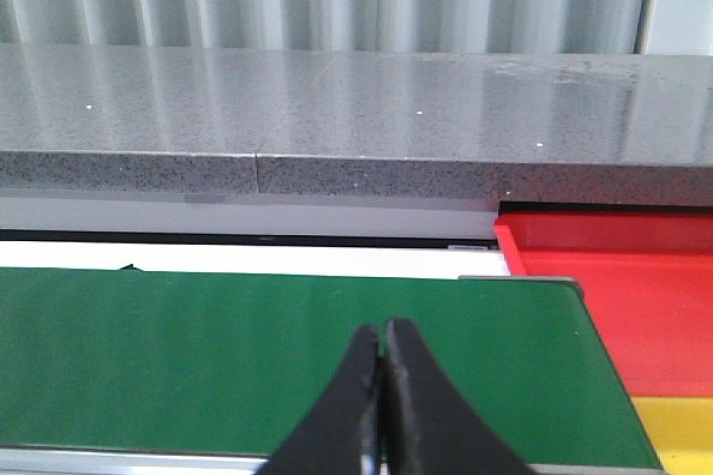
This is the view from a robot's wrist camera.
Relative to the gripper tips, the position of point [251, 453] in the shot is lower.
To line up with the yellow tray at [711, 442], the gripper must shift right.
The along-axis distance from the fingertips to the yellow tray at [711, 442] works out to 0.170 meters.
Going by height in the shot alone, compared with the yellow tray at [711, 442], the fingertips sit higher.
